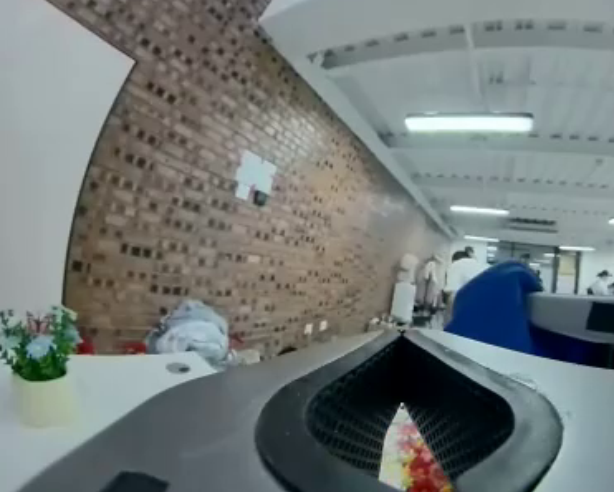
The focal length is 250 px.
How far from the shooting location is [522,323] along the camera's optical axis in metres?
0.128

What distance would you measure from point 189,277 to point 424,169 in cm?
398.6

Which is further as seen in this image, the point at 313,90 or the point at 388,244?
the point at 388,244

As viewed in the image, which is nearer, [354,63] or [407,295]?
[354,63]

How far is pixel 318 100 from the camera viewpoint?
204.5cm

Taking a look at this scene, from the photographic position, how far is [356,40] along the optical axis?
131.4cm

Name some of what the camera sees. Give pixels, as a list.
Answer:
- red-flowered pot (424, 484)

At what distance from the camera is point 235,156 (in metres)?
1.622

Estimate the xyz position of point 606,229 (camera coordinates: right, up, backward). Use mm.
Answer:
(5422, 72, -2509)

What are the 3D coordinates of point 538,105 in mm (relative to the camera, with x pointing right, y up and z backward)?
(2138, 1352, -1473)

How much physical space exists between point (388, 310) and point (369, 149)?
2619 millimetres

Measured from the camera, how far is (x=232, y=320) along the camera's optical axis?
1816 millimetres

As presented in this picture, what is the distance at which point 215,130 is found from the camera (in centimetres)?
147.6

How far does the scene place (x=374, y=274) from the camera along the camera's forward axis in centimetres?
343.3

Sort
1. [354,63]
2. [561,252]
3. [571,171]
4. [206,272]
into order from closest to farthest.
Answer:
[206,272] → [354,63] → [571,171] → [561,252]

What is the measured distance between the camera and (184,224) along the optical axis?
147.3cm

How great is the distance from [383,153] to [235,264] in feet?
7.732

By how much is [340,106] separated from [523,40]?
1.723m
